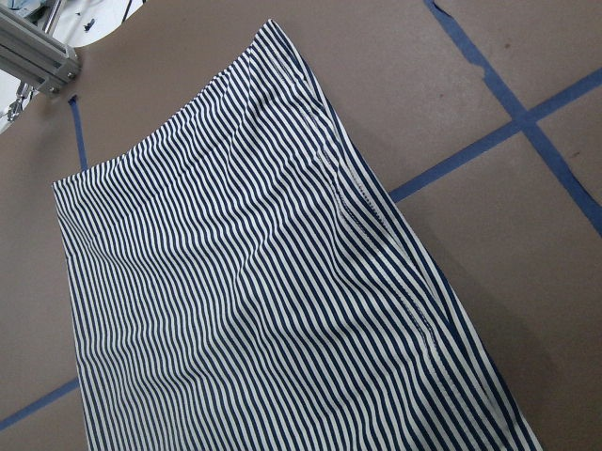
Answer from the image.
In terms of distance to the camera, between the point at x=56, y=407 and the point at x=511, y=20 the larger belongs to the point at x=56, y=407.
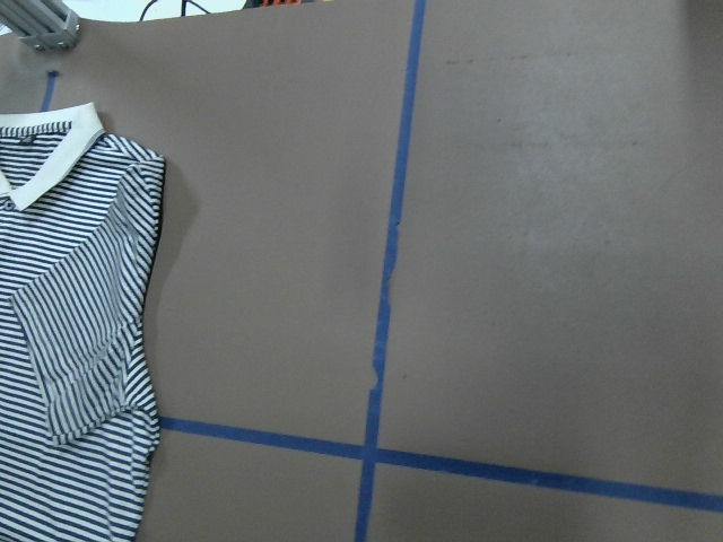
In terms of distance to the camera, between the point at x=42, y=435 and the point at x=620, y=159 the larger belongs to the point at x=42, y=435.
